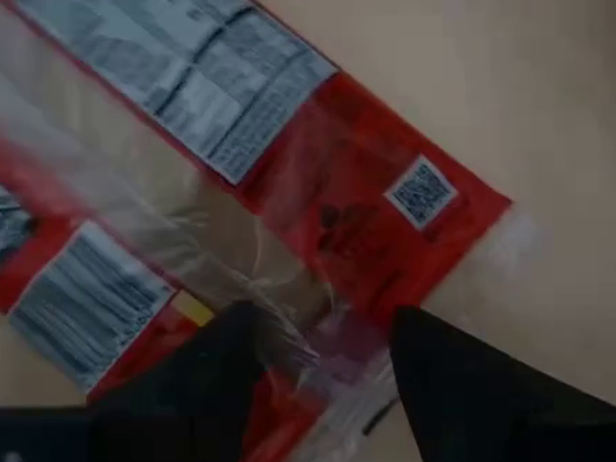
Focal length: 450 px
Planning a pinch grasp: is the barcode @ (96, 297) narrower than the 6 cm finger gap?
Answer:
yes
